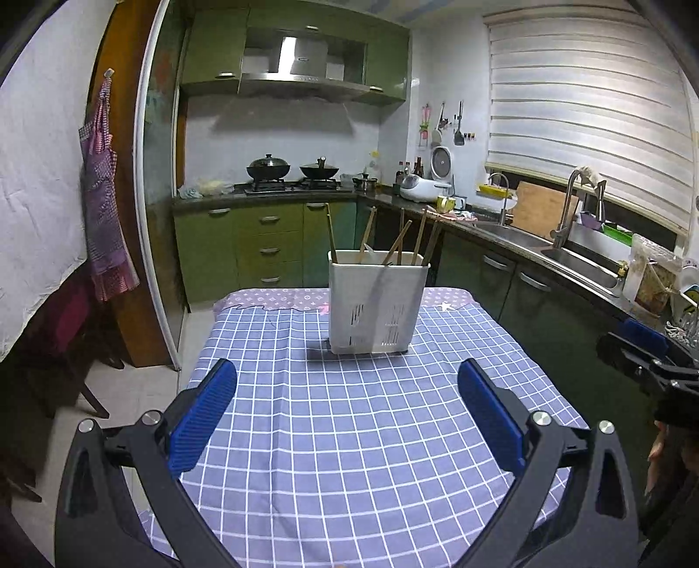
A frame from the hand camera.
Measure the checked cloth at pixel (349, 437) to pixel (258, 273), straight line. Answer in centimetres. 169.7
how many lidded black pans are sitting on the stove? There are two black pans on the stove.
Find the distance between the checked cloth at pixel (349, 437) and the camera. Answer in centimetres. 29.0
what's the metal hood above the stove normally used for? Extracting smoke and cooking fumes
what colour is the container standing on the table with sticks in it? White
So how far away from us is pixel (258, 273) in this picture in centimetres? 184.1
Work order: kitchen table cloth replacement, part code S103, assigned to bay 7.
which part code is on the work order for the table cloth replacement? The part code is S103.
